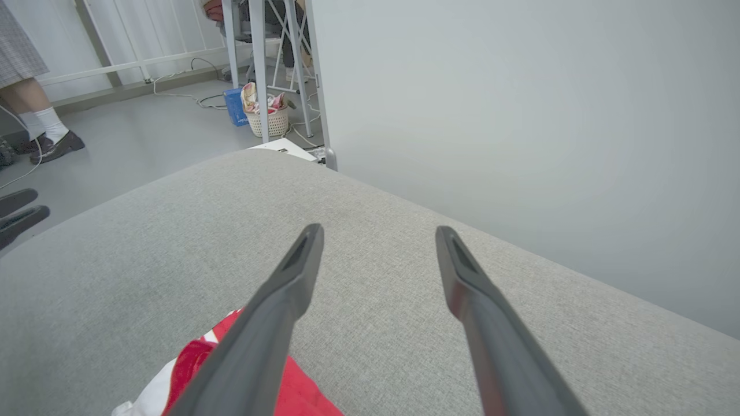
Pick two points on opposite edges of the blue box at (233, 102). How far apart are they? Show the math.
Actual span ≈ 22.1 cm
Edge pixels: (231, 89), (239, 125)
Span in pixels = √((239 - 231)² + (125 - 89)²) = 37 px
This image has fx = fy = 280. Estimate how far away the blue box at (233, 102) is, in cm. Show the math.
Depth = focal length × actual span / span in pixels = 280 × 22.1 / 37 = 167.2 cm
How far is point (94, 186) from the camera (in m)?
1.36
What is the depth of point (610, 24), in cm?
33.6
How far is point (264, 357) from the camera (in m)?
0.06
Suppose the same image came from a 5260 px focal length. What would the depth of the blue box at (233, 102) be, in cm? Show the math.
Depth = focal length × actual span / span in pixels = 5260 × 22.1 / 37 = 3141.8 cm
